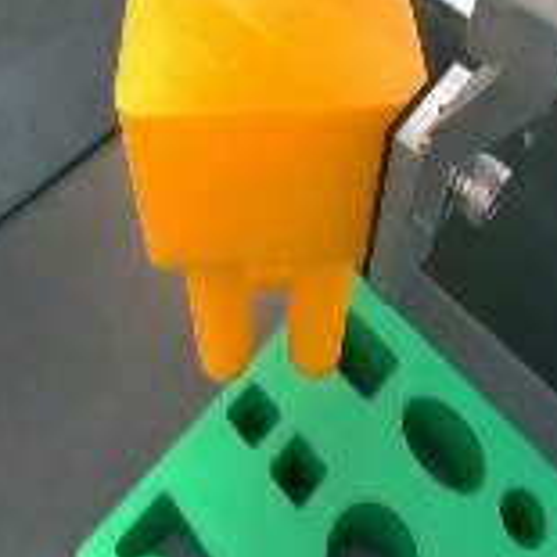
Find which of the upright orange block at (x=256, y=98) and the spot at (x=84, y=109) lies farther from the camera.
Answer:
The spot at (x=84, y=109) is further away.
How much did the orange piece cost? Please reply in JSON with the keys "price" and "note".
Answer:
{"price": null, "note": "The photo doesn't show what the orange piece cost."}
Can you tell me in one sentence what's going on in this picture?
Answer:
A metal gripper is beside an orange block with rounded pegs sticking out of its underside, above a green board with round and square-cornered holes, on a grey surface.
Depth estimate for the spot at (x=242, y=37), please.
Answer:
Roughly 4.8 inches from the viewpoint.
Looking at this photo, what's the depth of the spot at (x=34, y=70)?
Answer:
Roughly 19.9 inches from the viewpoint.
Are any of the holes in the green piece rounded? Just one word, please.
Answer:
Yes
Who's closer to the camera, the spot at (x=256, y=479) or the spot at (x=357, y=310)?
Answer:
Should be the spot at (x=256, y=479).
